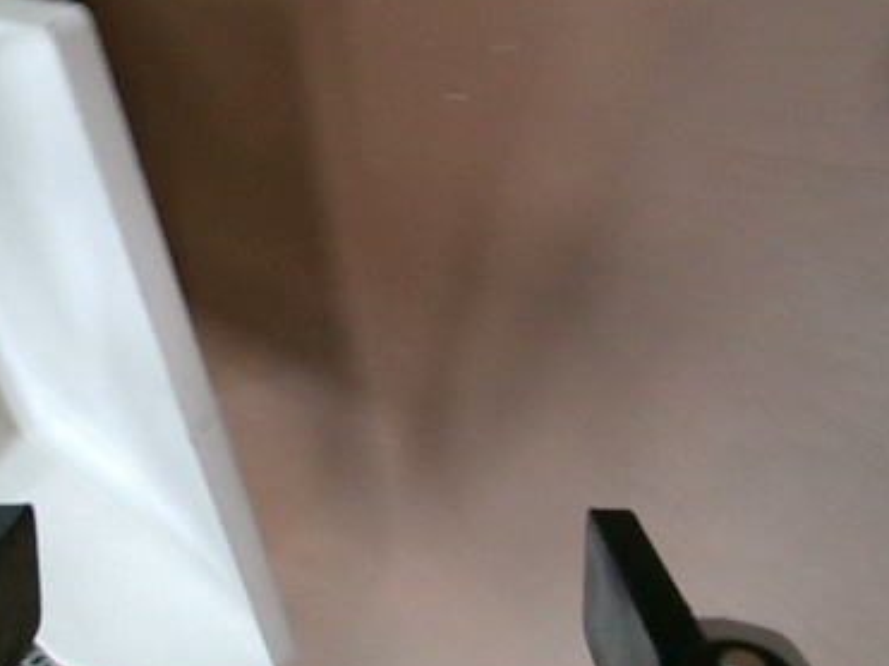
**How far to go forward till I'm level with the drawer at (53,343)? Tell me briefly.**
Roughly 9.3 in ahead of the tips.

**is the gripper right of the drawer at (53,343)
Yes or no?**
Yes.

